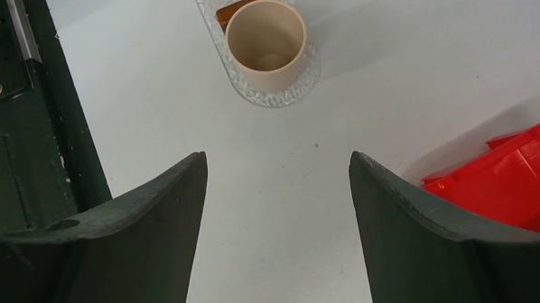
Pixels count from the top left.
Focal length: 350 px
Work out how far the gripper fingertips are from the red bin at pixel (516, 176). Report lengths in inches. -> Approximately 14.8 inches.
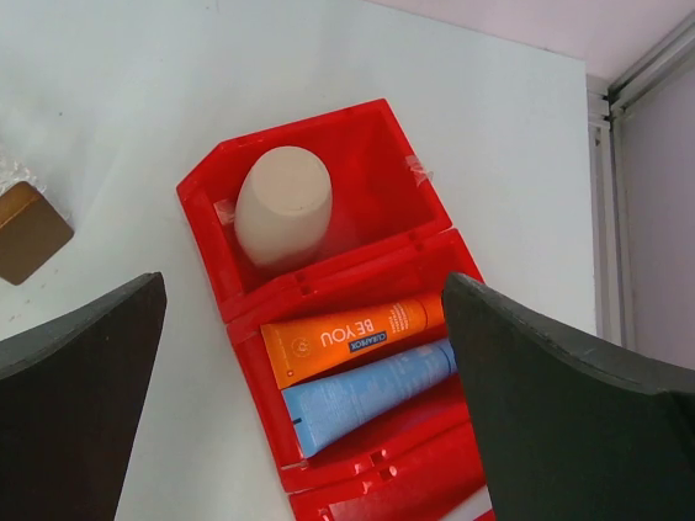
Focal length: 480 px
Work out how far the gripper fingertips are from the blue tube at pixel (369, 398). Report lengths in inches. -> Approximately 8.6 inches.
